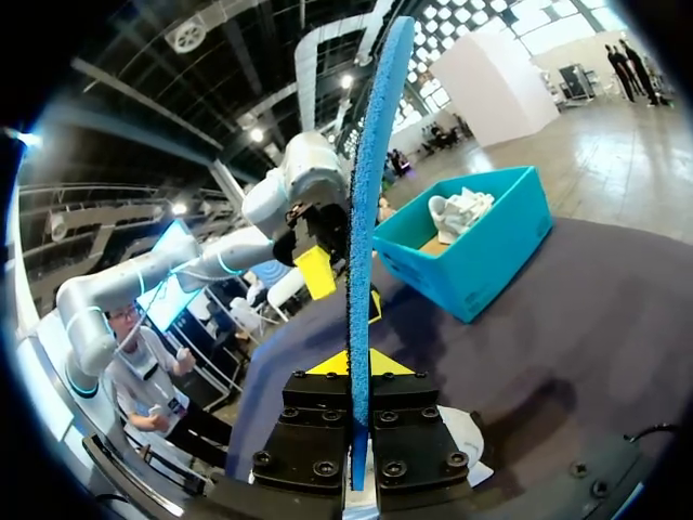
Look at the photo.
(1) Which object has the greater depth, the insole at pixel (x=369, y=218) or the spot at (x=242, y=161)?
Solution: spot at (x=242, y=161)
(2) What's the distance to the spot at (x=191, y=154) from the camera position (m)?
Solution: 4.07
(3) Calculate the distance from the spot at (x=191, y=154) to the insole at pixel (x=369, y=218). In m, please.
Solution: 6.56
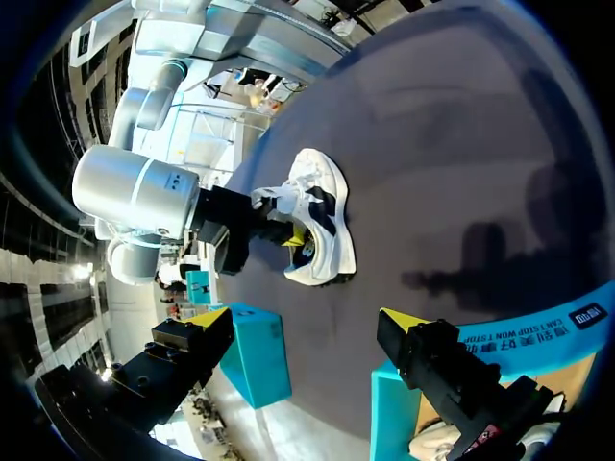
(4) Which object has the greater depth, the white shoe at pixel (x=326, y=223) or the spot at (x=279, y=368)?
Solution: spot at (x=279, y=368)
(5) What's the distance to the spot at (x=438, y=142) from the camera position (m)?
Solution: 0.24
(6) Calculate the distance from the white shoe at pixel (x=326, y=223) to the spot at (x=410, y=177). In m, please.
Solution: 0.16
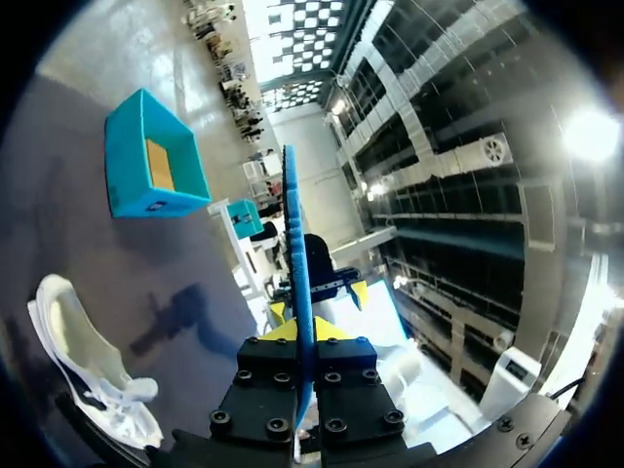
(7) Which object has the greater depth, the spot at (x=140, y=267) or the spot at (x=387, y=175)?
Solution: spot at (x=387, y=175)
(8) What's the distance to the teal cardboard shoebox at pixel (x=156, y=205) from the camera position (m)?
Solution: 0.40
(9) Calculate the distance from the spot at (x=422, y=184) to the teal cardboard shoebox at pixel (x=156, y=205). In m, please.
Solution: 7.28
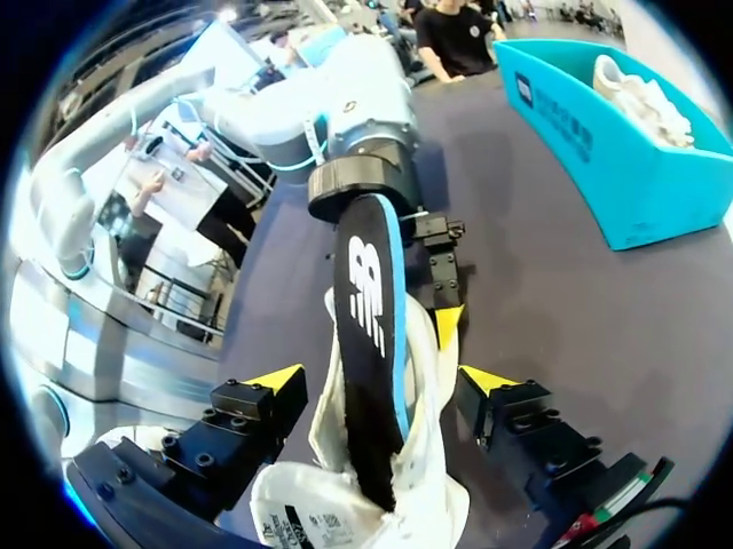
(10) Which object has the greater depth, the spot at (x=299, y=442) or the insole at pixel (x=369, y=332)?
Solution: spot at (x=299, y=442)
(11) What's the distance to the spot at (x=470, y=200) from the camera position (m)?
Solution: 0.28
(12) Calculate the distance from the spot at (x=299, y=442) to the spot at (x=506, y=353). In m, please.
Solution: 0.26
